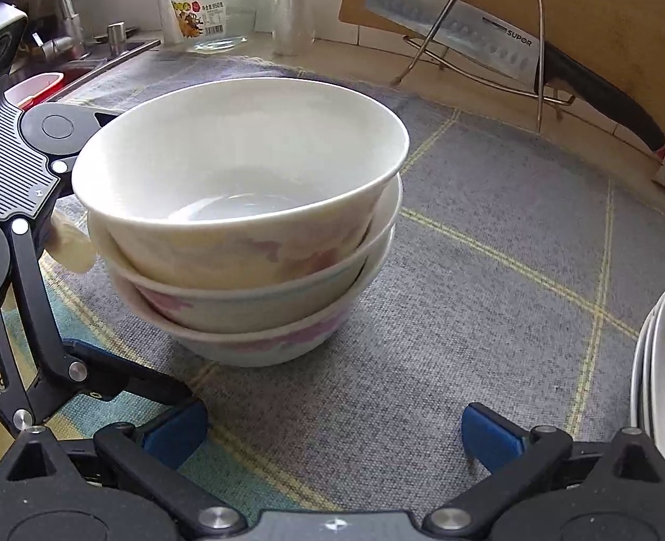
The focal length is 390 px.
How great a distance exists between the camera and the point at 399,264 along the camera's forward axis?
0.654 feet

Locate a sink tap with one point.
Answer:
(64, 9)

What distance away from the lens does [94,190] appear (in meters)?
0.104

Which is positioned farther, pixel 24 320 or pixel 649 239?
pixel 649 239

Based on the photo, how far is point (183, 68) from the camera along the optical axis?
39.2 centimetres

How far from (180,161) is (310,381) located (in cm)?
10.6

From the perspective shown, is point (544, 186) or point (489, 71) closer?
point (544, 186)

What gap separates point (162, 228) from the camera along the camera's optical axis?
80 millimetres

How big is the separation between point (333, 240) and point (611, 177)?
31.1 centimetres

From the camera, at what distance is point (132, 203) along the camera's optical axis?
12.9cm

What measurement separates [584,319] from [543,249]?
5.1 cm

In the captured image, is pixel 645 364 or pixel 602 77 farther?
pixel 602 77

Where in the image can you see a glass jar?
[212,3]

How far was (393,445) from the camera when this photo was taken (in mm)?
140

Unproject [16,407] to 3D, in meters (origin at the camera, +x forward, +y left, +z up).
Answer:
(0.088, 0.100, -0.039)

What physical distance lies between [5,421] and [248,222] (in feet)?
0.331

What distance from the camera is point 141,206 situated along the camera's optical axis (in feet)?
0.439

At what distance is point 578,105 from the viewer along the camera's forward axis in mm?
345

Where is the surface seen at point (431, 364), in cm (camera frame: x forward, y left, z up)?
(16.2, -4.3, -4.0)
